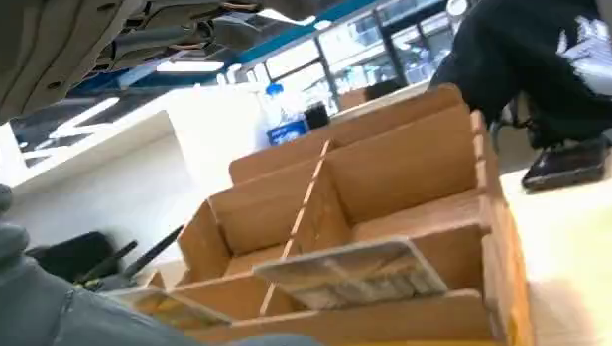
(1) Of the point at 541,26 and the point at 186,306, which has the smaller depth?
Solution: The point at 186,306
(2) Of the point at 507,55 and the point at 418,333, which has the smaller depth?
Solution: The point at 418,333
(3) Of the point at 512,13 and the point at 341,336, which has the smaller depth?
Solution: The point at 341,336
(4) If I'm looking through this camera, how far away is the point at 482,226? Round it. Say it as you would aloud.
Solution: Seventeen centimetres
(5) How far apart are the point at 418,333 and the point at 186,306 in real space, point to point? Round it. Say it as you would aloud.
Solution: Nine centimetres
(6) Kindly provide the distance between the point at 507,55 and the point at 341,336. Round it. Say it as you would aloud.
Solution: Sixty-eight centimetres
